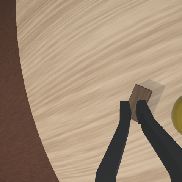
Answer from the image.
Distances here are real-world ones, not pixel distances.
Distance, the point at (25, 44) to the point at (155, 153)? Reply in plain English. ~44.1 centimeters
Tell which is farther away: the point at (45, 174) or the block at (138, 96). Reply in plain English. The point at (45, 174) is further away.
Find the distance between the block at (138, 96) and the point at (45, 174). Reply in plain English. I'd say 149.2 centimeters.
